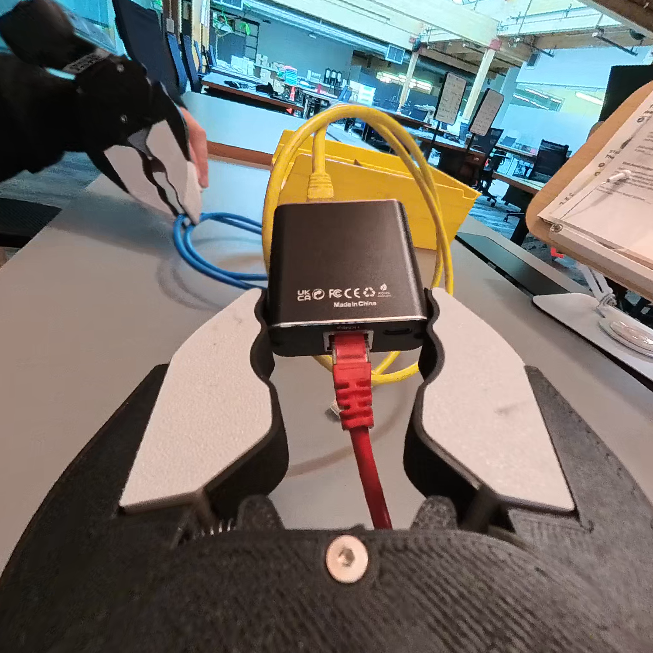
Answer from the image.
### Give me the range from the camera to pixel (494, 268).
573 mm

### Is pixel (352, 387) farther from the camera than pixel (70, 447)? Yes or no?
No

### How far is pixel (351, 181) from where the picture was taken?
463 mm

